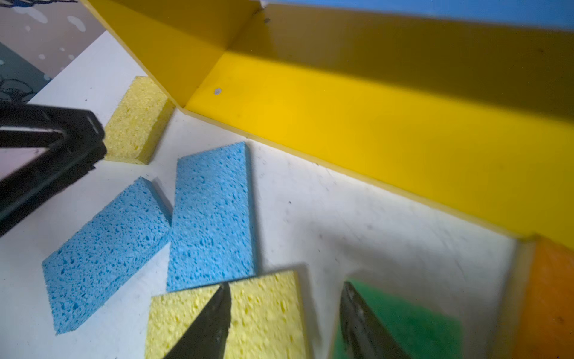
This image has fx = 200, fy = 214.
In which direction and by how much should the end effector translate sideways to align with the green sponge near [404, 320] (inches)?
It's 2.9 in right.
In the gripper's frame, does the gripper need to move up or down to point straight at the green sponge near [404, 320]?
In gripper coordinates, pointing straight at the green sponge near [404, 320] requires the gripper to move down.
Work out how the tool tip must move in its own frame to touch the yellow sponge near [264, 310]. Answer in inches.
It's 0.6 in left, 2.3 in down and 1.1 in forward.
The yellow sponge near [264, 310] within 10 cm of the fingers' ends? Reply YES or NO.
YES
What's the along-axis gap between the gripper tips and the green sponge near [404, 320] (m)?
Approximately 0.012 m.
